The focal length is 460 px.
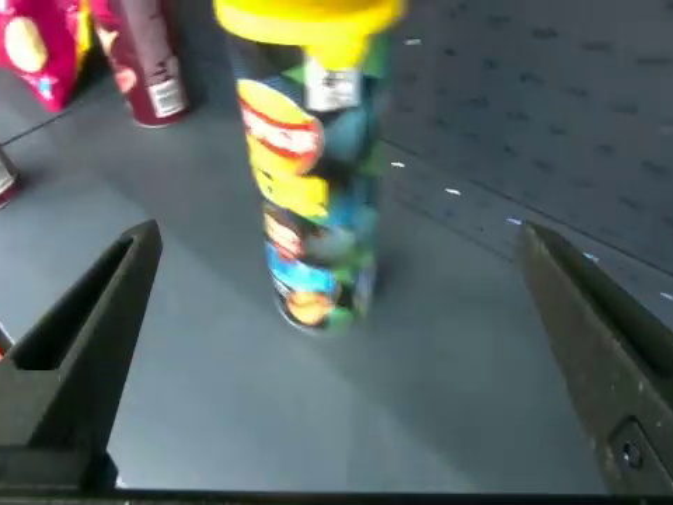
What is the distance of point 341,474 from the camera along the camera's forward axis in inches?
9.98

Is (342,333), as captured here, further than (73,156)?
No

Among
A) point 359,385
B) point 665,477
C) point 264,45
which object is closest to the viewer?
point 665,477

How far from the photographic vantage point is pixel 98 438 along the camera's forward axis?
83 mm

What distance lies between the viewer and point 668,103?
0.24 m

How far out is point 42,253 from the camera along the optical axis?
13.95 inches

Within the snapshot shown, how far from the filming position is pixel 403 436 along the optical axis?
26.8 centimetres

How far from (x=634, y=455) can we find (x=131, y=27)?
0.43 meters

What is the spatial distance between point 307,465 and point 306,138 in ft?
0.59

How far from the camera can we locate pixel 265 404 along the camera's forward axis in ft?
0.91

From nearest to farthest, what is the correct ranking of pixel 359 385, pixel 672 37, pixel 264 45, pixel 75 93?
1. pixel 264 45
2. pixel 672 37
3. pixel 359 385
4. pixel 75 93

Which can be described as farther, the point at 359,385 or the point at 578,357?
the point at 359,385

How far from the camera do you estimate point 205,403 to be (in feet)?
0.91

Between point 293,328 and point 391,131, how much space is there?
0.17m

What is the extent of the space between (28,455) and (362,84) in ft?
0.51

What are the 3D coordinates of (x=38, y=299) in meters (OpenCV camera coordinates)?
(-0.220, 0.035, 0.324)

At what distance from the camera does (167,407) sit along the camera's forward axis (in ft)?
0.90

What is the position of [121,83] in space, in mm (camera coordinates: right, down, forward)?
(-206, -162, 428)

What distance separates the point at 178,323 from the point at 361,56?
224 millimetres

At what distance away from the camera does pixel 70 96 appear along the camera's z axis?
19.79 inches

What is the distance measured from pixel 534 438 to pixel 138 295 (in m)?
0.25

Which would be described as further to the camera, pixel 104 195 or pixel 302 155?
pixel 104 195

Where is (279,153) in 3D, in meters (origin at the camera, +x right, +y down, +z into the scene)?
(-0.024, -0.042, 0.195)
